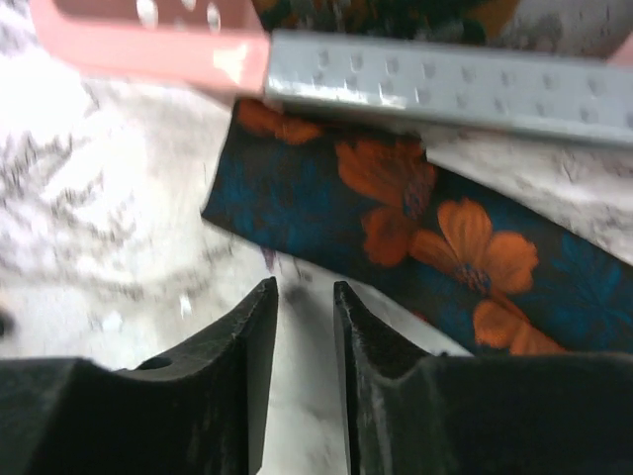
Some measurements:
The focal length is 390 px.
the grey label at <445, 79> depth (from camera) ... 7cm
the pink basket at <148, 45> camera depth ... 8cm
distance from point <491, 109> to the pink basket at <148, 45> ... 7cm
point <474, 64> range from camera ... 6cm
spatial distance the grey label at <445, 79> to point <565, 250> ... 8cm
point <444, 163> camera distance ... 14cm
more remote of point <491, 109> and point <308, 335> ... Point <308, 335>
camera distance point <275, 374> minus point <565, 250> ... 4cm
